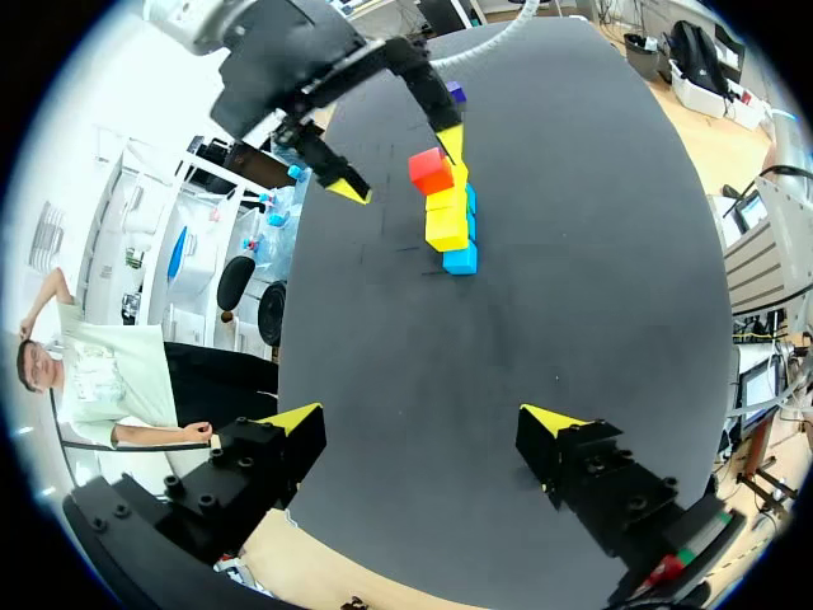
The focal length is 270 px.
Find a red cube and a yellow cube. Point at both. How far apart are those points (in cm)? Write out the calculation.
Red cube: pixel (430, 168), depth ~ 20.5 cm
Yellow cube: pixel (447, 228), depth ~ 22.3 cm
Difference across the image ~ 5.2 cm
Depth difference = 22.3 - 20.5 = 1.8 cm
Straight-line distance = sqrt(difference across the image**2 + depth difference**2) = sqrt(5.2**2 + 1.8**2) = 5.5 cm
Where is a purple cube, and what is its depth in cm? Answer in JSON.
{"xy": [452, 85], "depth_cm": 32.3}
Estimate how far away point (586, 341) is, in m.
0.231
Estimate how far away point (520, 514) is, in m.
0.224
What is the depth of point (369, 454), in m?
0.326
